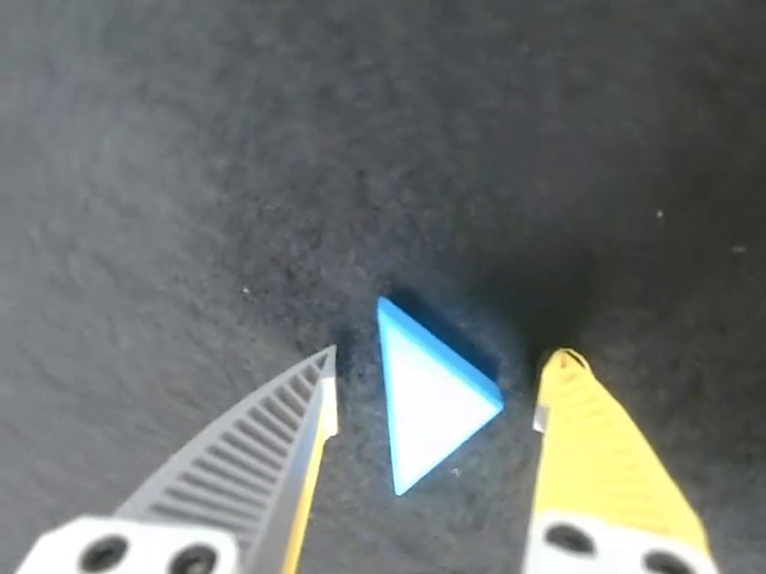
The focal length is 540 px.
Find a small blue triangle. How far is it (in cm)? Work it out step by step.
Location: (427, 392)
Endpoints: (386, 396), (498, 386)
Size in the image = √((498 - 386)² + (396 - 386)²) = 112 px
Real size ≈ 2.4 cm
Distance from the camera = focal length · real size / size in the image = 540 · 2.4 / 112 = 11.6 cm
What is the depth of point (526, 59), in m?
0.09
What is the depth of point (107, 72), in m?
0.10
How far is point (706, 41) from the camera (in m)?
0.09
